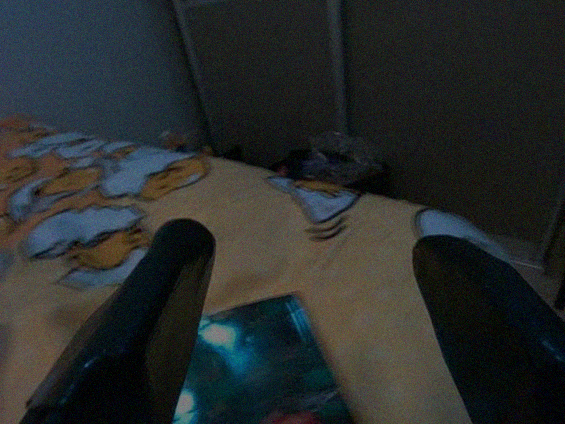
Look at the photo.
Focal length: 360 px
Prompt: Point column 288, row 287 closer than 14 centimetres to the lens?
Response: No.

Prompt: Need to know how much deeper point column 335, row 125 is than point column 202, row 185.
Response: 66 centimetres.

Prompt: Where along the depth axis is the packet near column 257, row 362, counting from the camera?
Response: 26 centimetres.

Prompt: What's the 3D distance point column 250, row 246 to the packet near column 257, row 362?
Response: 14 centimetres.

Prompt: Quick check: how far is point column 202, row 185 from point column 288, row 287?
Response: 24 centimetres.

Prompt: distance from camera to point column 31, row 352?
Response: 24 centimetres.

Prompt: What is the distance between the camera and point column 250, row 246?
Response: 37 centimetres.

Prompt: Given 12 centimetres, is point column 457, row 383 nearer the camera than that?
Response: Yes.

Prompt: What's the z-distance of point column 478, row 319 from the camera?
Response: 7 centimetres.

